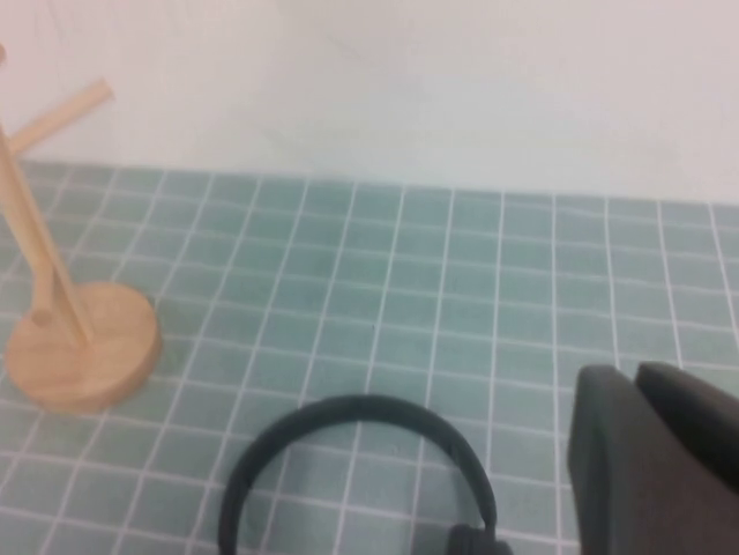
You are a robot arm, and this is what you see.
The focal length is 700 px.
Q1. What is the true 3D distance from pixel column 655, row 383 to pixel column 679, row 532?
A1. Roughly 4.1cm.

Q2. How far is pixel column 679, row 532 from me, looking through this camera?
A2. Somewhere near 6.9cm.

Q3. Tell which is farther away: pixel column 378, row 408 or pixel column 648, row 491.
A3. The farther one is pixel column 378, row 408.

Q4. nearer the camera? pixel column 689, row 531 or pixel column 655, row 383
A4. The closer one is pixel column 689, row 531.

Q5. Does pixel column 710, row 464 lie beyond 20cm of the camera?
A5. nope

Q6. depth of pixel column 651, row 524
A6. It's 7.1cm away.

